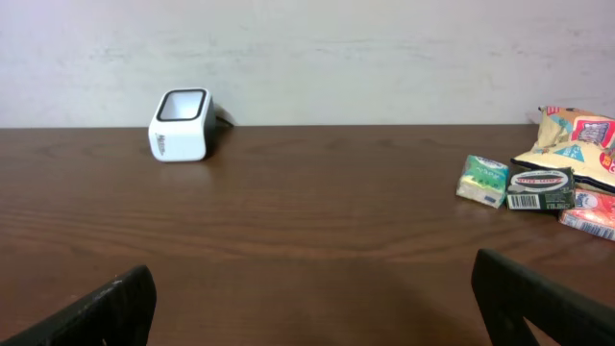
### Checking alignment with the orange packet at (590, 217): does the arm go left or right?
right

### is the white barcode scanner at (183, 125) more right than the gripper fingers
no

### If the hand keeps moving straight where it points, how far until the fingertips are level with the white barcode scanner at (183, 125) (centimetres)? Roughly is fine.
about 39 cm

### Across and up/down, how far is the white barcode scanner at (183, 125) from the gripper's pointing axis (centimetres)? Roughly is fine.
19 cm to the left, 6 cm down

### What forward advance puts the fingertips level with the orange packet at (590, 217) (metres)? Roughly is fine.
about 0.21 m

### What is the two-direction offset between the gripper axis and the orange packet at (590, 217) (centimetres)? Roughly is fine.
31 cm to the right, 11 cm down

